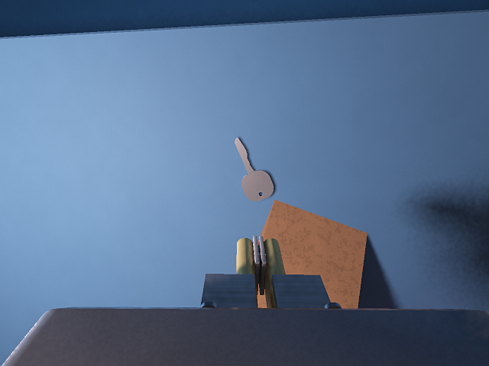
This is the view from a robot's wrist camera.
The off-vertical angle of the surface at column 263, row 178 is 90°.
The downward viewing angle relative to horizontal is 74°.
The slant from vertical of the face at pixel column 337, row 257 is 49°.
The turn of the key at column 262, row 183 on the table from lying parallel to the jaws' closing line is 65°.
